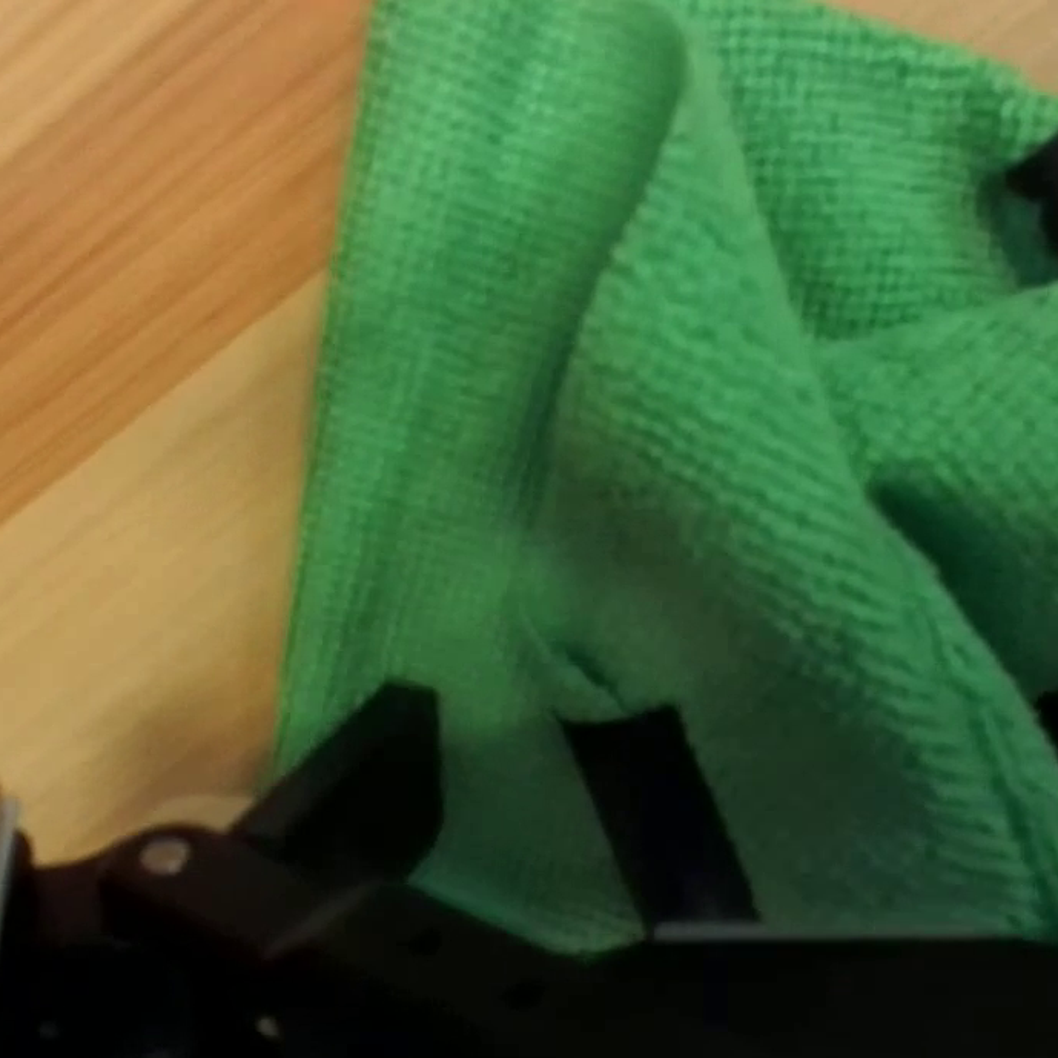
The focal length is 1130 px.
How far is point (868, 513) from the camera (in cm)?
11.4
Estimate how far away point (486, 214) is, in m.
0.136
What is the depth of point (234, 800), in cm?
11.1
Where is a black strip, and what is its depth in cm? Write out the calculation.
Pixel: (619, 742)
Edges: (609, 841), (713, 799)
Apparent size = √((713 - 609)² + (841 - 799)²) = 112 px
Real size ≈ 1.3 cm
Depth = focal length · real size / apparent size = 1130 · 1.3 / 112 = 13.1 cm
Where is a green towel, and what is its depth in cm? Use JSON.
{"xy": [790, 470], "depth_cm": 11.2}
